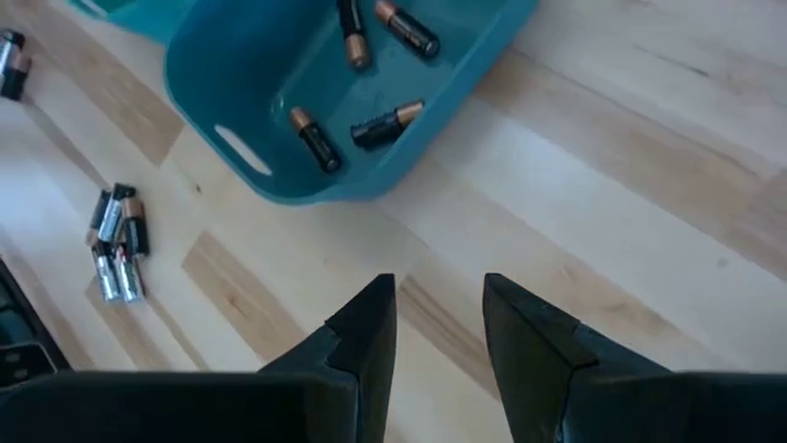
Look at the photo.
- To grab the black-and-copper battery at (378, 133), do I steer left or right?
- Left
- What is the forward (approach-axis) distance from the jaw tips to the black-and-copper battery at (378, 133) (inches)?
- About 6.1 inches
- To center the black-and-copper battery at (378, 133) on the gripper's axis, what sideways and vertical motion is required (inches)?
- Left 0.9 inches / up 0.9 inches
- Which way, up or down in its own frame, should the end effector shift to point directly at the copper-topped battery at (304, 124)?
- Up
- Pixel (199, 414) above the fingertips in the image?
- No
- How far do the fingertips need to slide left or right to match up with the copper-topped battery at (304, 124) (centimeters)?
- Left 7.4 centimeters
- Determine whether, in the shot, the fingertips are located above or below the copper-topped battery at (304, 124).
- Below
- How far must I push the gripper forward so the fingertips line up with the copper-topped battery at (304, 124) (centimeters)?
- About 17.4 centimeters
